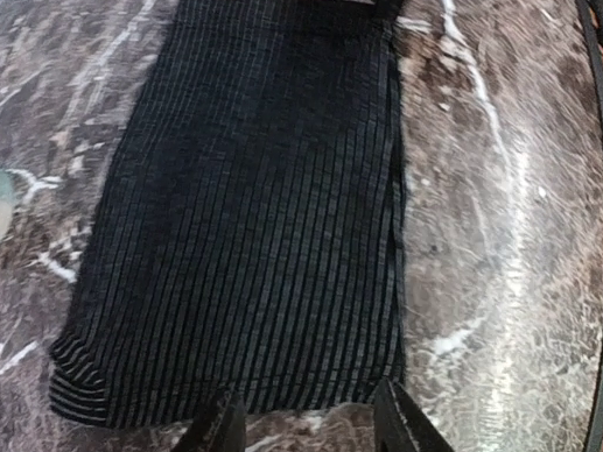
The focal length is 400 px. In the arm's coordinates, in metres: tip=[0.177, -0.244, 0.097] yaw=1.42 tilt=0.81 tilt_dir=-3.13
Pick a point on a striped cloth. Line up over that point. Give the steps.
Striped cloth: at (242, 270)
Spot straight below the gripper: (338, 377)
Offset right in the image ≈ -0.046 m
Offset up in the image ≈ 0.051 m
Image right, in the arm's axes = (cos(yaw), sin(yaw)) = (cos(1.42), sin(1.42)) = (0.150, 0.989)
Image up, in the arm's axes = (-sin(yaw), cos(yaw)) = (-0.989, 0.150)
Move = offset right × image right + offset up × image up = -0.046 × (0.150, 0.989) + 0.051 × (-0.989, 0.150) = (-0.057, -0.038) m
New position = tip + move = (0.177, -0.244) + (-0.057, -0.038) = (0.120, -0.282) m
Length of the move = √((-0.057)² + (-0.038)²) = 0.069 m
Lined up before moving (within 0.02 m)? 0.069 ≥ 0.02, so no
